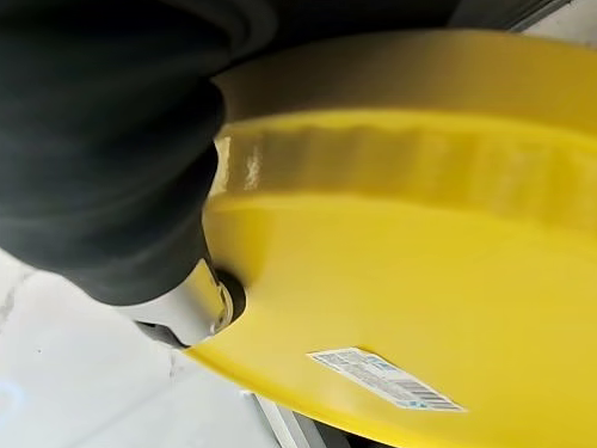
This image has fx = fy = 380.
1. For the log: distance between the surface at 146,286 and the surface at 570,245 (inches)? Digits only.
2.9
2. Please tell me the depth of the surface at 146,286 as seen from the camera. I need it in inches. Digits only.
2.9
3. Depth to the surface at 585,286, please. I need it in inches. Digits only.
3.3
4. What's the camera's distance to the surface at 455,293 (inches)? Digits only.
4.0
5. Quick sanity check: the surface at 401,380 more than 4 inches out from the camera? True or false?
true
